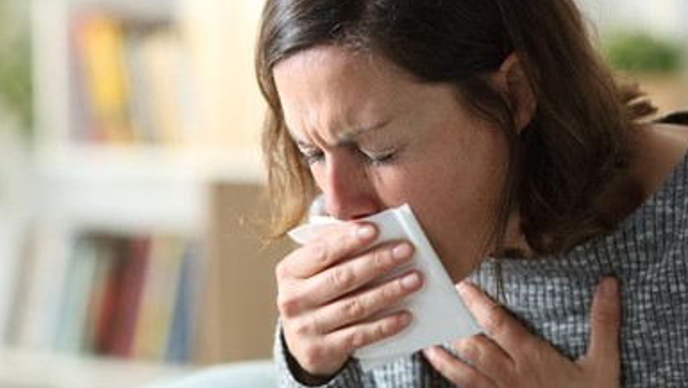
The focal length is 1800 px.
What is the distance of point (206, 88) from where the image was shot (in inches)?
140

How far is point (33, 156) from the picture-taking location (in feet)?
14.2

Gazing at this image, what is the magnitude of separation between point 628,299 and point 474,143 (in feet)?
0.73

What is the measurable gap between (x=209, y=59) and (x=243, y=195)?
0.28m

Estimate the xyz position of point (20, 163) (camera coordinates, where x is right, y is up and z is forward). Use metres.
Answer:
(-0.78, 0.07, 4.36)

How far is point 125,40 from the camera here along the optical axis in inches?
146

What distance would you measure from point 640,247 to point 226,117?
6.87 feet

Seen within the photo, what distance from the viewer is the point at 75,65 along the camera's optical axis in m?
3.77

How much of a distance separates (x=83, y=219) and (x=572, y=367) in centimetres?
275

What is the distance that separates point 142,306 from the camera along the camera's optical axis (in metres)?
3.78

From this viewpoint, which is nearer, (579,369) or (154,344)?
(579,369)

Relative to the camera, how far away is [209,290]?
350 centimetres

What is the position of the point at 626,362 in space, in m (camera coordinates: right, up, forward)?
(0.24, -0.14, 1.55)

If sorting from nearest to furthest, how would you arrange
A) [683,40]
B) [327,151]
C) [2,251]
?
[327,151] < [683,40] < [2,251]

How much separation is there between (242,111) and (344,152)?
2.15 metres

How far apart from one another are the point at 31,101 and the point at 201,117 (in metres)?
0.75

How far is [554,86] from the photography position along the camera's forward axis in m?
1.44

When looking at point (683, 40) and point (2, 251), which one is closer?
point (683, 40)

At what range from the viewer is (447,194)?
1.42 metres

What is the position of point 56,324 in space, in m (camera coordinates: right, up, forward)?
(-0.62, -0.28, 3.89)

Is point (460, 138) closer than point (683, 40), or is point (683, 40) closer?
point (460, 138)

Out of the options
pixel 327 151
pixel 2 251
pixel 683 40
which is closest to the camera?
pixel 327 151

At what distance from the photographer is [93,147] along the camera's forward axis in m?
3.77
